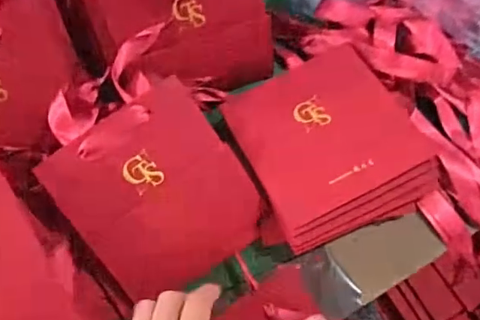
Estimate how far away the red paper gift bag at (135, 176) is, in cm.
39.7
